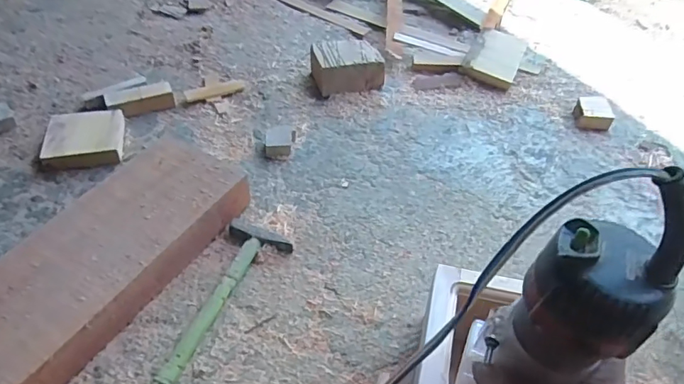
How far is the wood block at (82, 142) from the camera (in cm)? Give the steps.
Edges: (42, 143), (124, 137)
True size ≈ 13.3 cm
Apparent size = √((124 - 42)² + (143 - 137)²) = 82 px
Focal length ≈ 500 px
Depth = focal length · true size / apparent size = 500 · 13.3 / 82 = 81.1 cm
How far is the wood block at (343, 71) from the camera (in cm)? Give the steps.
Edges: (310, 68), (384, 68)
True size ≈ 14.0 cm
Apparent size = 384 - 310 = 74 px
Depth = focal length · true size / apparent size = 500 · 14.0 / 74 = 94.6 cm
